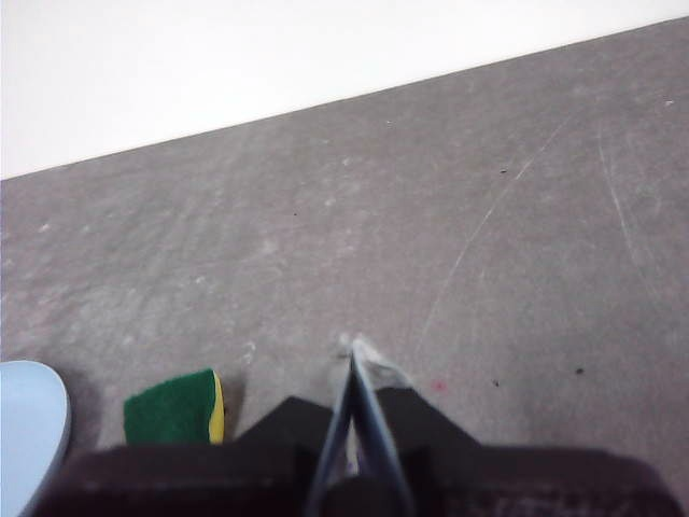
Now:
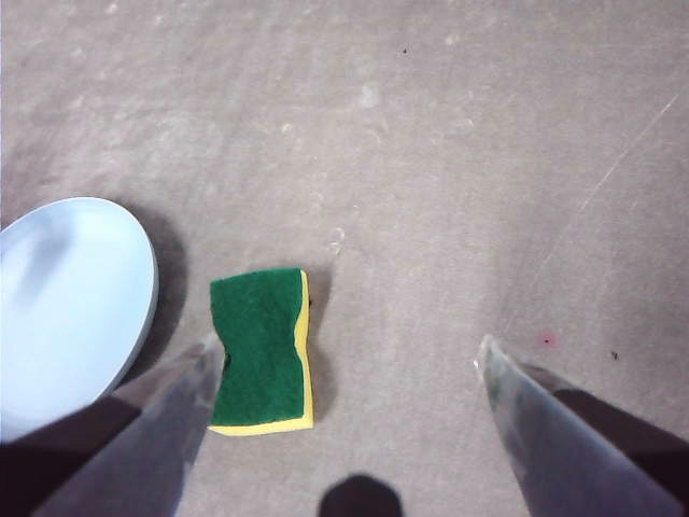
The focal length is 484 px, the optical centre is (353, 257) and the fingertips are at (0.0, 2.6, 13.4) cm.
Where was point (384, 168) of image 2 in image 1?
[286, 291]
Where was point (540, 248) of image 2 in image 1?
[420, 319]
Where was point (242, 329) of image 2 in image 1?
[156, 431]
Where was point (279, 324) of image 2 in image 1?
[193, 423]
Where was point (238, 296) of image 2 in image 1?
[152, 404]
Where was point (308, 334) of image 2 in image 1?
[224, 436]
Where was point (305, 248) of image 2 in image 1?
[219, 364]
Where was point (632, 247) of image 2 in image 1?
[488, 303]
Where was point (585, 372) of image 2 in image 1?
[475, 403]
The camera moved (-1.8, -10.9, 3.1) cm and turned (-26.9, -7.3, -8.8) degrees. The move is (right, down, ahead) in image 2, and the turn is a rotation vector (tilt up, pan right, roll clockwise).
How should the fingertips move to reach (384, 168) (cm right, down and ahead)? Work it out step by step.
In image 1: (286, 291)
Lens distortion: small
Corrected for the turn = (286, 291) rotated by (26.9, 7.3, 8.8) degrees = (360, 47)
Shift in y = 47 − 168 = -121 px
Pixels from centre = 47 − 257 = -210 px
Depth = (focal length × move down − pixels from centre × move ahead) ÷ shift = (484 × (-10.9) − (-210) × 3.1) ÷ (-121) = (-5275.6 − (-651)) ÷ (-121) = -4624.6 ÷ (-121) = 38.2 cm
Right of the camera = (x − centre x) × depth ÷ focal length = (384 − 353) × 38.2 ÷ 484 = 2.4 cm
Down from the camera = (y − centre y) × depth ÷ focal length = (168 − 257) × 38.2 ÷ 484 = -7.0 cm
From the fingertips = (right, down, depth) − fingertips = (2.4, -7.0, 38.2) − (0.0, 2.6, 13.4) = (2.4, -9.6, 24.8) cm
Between the fingers? no
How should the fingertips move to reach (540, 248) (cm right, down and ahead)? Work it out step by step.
In image 1: (420, 319)
Lens distortion: small
Corrected for the turn = (420, 319) rotated by (26.9, 7.3, 8.8) degrees = (497, 100)
Shift in y = 100 − 248 = -148 px
Pixels from centre = 100 − 257 = -157 px
Depth = (focal length × move down − pixels from centre × move ahead) ÷ shift = (484 × (-10.9) − (-157) × 3.1) ÷ (-148) = (-5275.6 − (-486.7)) ÷ (-148) = -4788.9 ÷ (-148) = 32.4 cm
Right of the camera = (x − centre x) × depth ÷ focal length = (540 − 353) × 32.4 ÷ 484 = 12.5 cm
Down from the camera = (y − centre y) × depth ÷ focal length = (248 − 257) × 32.4 ÷ 484 = -0.6 cm
From the fingertips = (right, down, depth) − fingertips = (12.5, -0.6, 32.4) − (0.0, 2.6, 13.4) = (12.5, -3.2, 19.0) cm
Between the fingers? no
